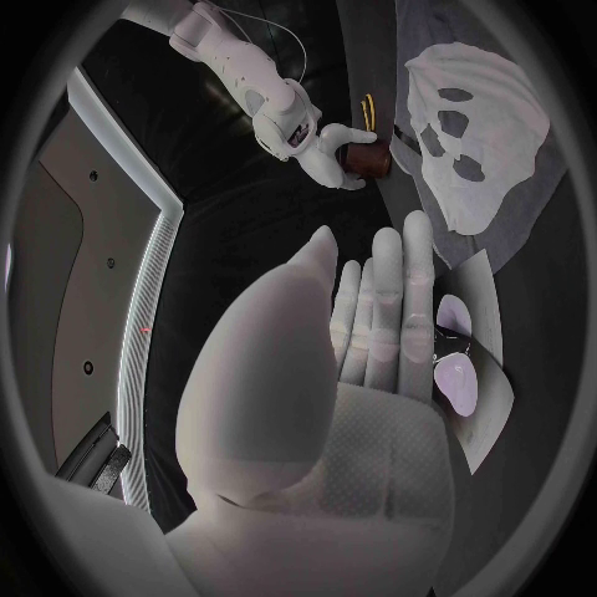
How much more distant from the viewpoint is the spot at pixel (x=210, y=268) than the spot at pixel (x=360, y=220)?
1: 9.2 centimeters
2: 18.9 centimeters
2
how far away is the spot at pixel (x=265, y=184) from the camera in this shot
1: 300.7 centimeters
2: 61.1 centimeters
3: 104.0 centimeters
4: 176.8 centimeters
3
quick q: the spot at pixel (x=167, y=275) under 50 centimeters from the cam?
1: No
2: Yes
1
i need the depth for the spot at pixel (x=320, y=204)
1: 340.3 centimeters
2: 174.0 centimeters
3: 89.0 centimeters
4: 665.5 centimeters
3
Okay, the spot at pixel (x=177, y=231) versus the spot at pixel (x=384, y=169): which one's closer to the camera?
1: the spot at pixel (x=384, y=169)
2: the spot at pixel (x=177, y=231)
1
How far would I have to move to get from the spot at pixel (x=167, y=275) to the spot at pixel (x=265, y=184) in a straight line?
1: 66.8 centimeters
2: 151.3 centimeters
3: 44.4 centimeters
4: 100.6 centimeters
4
What's the spatial distance between the spot at pixel (x=360, y=220) and the spot at pixel (x=177, y=231)?
1: 84.2 centimeters
2: 153.7 centimeters
3: 512.6 centimeters
4: 280.7 centimeters
2
